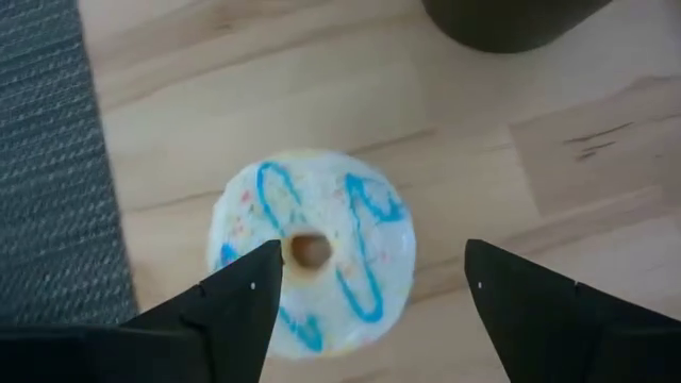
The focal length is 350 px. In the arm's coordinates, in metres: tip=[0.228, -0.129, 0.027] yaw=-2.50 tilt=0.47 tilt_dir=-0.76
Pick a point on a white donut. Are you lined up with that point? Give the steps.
White donut: pixel (309, 192)
Going straight down, the gripper lands at: (374, 248)
Error right in the image ≈ -0.026 m
Error up in the image ≈ 0.022 m
Image right, in the arm's axes = (cos(yaw), sin(yaw)) = (cos(-2.50), sin(-2.50)) = (-0.801, -0.598)
Image up, in the arm's axes = (-sin(yaw), cos(yaw)) = (0.598, -0.801)
Move = error right · image right + error up · image up = -0.026 · (-0.801, -0.598) + 0.022 · (0.598, -0.801) = (0.034, -0.002) m
Goal = tip + move = (0.228, -0.129) + (0.034, -0.002) = (0.262, -0.131) m
Distance to move = √(0.034² + (-0.002)²) = 0.034 m
Lined up (within 0.02 m)? 0.034 ≥ 0.02, so no
